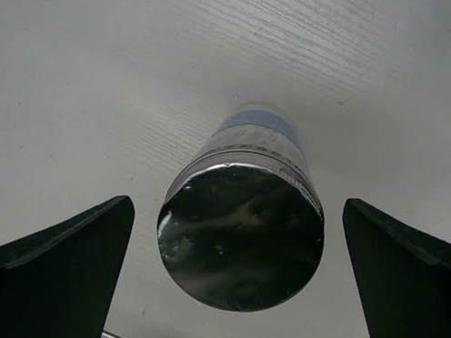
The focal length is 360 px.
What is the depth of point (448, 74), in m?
0.24
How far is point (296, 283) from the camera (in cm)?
12.0
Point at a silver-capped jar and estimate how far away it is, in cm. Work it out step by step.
Pixel: (241, 217)
Opposite edges: (158, 240), (312, 189)
Size in pixels = √((312 - 158)² + (240 - 189)²) = 162 px
Physical size ≈ 5.3 cm
Depth = focal length · physical size / size in pixels = 360 · 5.3 / 162 = 11.8 cm
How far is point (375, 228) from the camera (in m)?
0.11
